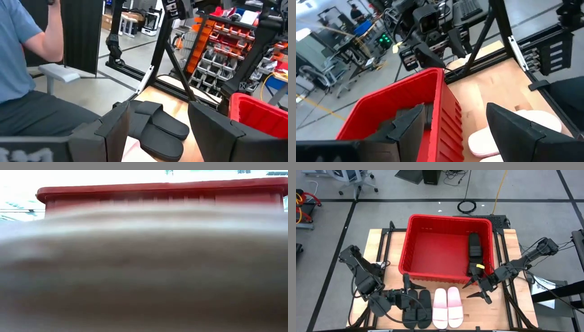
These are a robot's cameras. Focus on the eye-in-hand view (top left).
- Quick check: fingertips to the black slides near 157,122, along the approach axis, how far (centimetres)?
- 31.3 cm
